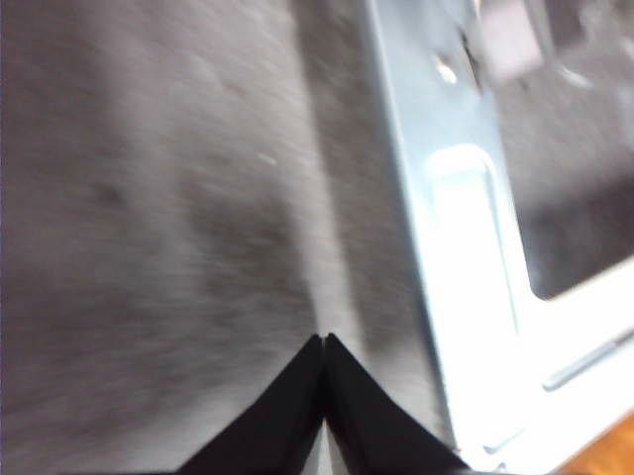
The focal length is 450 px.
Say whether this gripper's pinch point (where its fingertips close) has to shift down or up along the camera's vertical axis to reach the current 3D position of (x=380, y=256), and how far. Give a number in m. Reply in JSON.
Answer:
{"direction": "up", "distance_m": 0.024}

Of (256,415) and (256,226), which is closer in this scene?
(256,415)

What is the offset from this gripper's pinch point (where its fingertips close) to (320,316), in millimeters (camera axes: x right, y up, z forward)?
(-2, 6, 14)

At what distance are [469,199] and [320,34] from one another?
2.71 inches

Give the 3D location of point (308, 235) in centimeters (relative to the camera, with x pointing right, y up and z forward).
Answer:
(-0.5, 0.1, 13.5)

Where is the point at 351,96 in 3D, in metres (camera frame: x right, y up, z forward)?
(0.008, 0.045, 0.142)

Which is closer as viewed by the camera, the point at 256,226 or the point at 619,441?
the point at 256,226

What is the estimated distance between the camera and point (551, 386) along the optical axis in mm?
136

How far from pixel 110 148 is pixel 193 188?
0.072 feet

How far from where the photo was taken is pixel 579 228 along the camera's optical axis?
189mm

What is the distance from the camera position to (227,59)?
125 millimetres

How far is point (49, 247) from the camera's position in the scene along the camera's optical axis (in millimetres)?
106

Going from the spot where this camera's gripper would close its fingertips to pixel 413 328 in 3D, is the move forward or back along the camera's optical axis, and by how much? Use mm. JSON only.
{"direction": "forward", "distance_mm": 29}

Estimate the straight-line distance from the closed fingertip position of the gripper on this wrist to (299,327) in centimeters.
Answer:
1.4

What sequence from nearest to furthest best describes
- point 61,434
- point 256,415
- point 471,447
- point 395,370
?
1. point 256,415
2. point 61,434
3. point 471,447
4. point 395,370

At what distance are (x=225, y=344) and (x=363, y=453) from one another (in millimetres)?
65

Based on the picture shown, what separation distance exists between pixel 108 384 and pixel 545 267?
158 mm

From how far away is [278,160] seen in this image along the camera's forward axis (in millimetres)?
131

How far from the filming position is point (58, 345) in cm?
10.7

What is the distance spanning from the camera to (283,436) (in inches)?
2.96

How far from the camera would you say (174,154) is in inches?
4.68

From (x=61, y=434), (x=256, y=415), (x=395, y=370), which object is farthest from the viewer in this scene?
(x=395, y=370)

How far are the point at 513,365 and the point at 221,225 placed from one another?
95 millimetres

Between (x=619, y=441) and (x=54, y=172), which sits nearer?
(x=54, y=172)

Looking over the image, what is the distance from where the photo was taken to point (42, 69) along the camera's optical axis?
10.6 centimetres

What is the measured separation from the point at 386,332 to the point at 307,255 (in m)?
0.04

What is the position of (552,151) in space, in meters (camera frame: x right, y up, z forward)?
(0.092, 0.035, 0.182)
